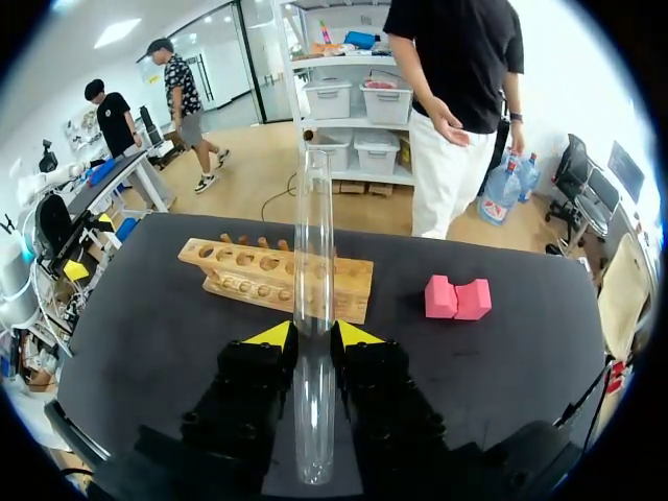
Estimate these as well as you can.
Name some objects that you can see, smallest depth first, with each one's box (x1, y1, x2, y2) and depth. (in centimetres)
- pink block: [455, 279, 492, 320], 21.8 cm
- wooden test tube rack: [178, 239, 374, 325], 21.8 cm
- pink block: [425, 276, 457, 318], 22.5 cm
- clear plastic storage bin: [360, 85, 413, 124], 102.7 cm
- blue plastic water bottle: [478, 153, 522, 225], 104.3 cm
- clear plastic storage bin: [304, 78, 353, 119], 111.4 cm
- white shelving unit: [272, 0, 413, 186], 119.3 cm
- clear plastic storage bin: [355, 130, 400, 175], 132.0 cm
- clear plastic storage bin: [307, 128, 353, 172], 142.4 cm

